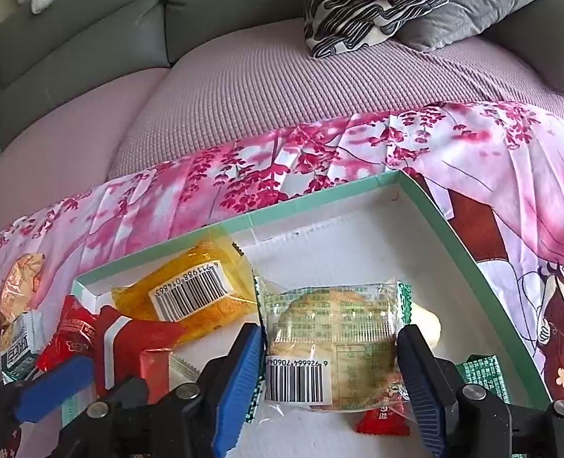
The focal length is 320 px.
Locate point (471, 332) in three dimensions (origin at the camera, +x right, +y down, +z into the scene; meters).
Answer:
(0.115, 0.064, 0.164)

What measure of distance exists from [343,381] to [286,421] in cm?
8.0

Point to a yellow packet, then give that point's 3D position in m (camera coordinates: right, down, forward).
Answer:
[197,291], at (-0.050, 0.036, 0.181)

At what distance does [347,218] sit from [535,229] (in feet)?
0.52

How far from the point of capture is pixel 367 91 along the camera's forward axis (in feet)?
1.22

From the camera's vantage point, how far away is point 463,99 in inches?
13.99

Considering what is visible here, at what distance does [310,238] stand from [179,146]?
247 millimetres

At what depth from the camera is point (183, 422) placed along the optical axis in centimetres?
6.7

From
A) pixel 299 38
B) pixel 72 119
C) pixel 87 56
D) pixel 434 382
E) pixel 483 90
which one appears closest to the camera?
pixel 434 382

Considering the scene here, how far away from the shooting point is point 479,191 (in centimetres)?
23.7

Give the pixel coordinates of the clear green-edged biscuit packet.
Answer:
(332, 337)

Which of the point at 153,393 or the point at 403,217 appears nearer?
the point at 153,393

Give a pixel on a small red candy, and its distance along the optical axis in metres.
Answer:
[384,420], 0.140 metres

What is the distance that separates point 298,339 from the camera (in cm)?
11.3

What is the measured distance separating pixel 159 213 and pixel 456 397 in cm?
28.9

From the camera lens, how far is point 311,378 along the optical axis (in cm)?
10.7

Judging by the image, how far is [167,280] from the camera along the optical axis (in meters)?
0.19

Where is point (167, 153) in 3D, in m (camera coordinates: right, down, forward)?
(-0.152, -0.100, 0.395)

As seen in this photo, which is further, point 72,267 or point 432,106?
point 432,106

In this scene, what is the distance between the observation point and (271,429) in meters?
0.16
